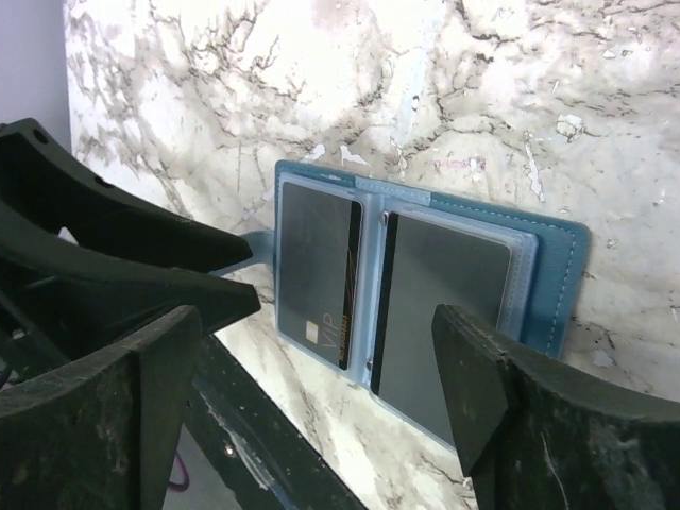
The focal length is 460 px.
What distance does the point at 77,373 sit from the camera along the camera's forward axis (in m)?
0.090

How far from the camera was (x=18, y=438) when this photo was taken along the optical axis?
0.211 feet

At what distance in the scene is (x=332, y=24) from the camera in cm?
20.8

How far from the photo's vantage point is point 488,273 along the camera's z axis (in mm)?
160

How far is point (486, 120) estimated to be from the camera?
161 millimetres

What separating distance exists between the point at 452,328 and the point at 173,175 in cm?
29.3

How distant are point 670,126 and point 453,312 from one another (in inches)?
3.02

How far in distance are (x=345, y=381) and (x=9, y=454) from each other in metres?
0.193

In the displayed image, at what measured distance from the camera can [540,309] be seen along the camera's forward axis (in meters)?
0.153

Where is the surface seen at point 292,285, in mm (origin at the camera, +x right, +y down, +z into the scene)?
(-25, 16, 247)

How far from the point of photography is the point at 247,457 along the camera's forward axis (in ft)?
1.121

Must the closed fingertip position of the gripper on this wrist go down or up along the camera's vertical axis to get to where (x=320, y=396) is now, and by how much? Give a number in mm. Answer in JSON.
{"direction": "down", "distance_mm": 62}

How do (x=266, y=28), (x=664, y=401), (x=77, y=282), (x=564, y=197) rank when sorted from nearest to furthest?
1. (x=664, y=401)
2. (x=564, y=197)
3. (x=77, y=282)
4. (x=266, y=28)

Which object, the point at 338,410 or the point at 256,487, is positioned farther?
the point at 256,487

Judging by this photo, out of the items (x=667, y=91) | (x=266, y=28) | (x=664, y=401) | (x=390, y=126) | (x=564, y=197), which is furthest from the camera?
(x=266, y=28)

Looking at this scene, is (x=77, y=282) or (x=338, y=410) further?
(x=338, y=410)

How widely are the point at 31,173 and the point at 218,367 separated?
20.9 cm

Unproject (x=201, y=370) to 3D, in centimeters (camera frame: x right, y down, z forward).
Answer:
(-11.8, 9.8, 38.9)

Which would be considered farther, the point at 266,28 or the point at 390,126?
the point at 266,28

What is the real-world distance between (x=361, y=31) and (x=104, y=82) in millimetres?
352

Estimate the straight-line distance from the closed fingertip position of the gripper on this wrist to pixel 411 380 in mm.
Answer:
68

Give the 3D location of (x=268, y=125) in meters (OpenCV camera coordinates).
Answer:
(-0.040, -0.072, 0.257)

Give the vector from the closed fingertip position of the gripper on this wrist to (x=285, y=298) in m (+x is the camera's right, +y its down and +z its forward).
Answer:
(-0.023, 0.004, 0.106)

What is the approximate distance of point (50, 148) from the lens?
0.682 feet

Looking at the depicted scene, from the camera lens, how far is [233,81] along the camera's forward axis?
276 mm

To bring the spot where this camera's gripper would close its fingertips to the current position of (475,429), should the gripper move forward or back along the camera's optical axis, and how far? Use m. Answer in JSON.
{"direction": "back", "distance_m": 0.037}

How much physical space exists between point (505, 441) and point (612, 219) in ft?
0.264
